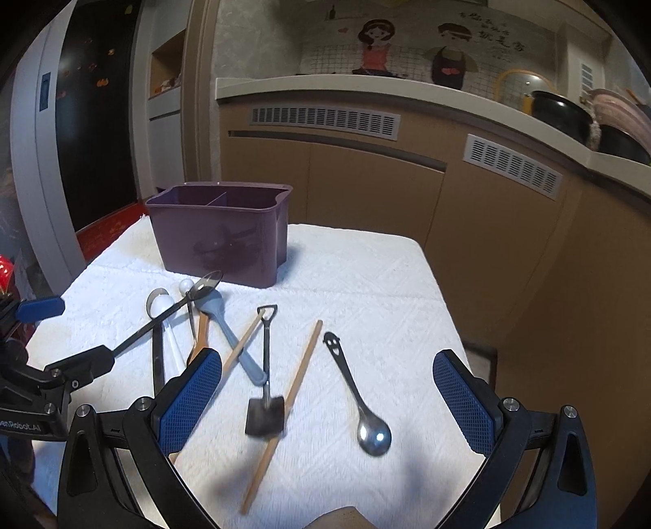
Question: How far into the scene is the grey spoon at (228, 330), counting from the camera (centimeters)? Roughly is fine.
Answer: 24

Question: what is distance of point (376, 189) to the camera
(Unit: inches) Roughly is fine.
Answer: 29

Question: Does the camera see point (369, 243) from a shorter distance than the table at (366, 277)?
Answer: no

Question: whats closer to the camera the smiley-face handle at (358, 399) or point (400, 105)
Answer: smiley-face handle at (358, 399)

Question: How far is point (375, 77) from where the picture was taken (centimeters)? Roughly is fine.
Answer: 52

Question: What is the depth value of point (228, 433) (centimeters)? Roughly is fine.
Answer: 16

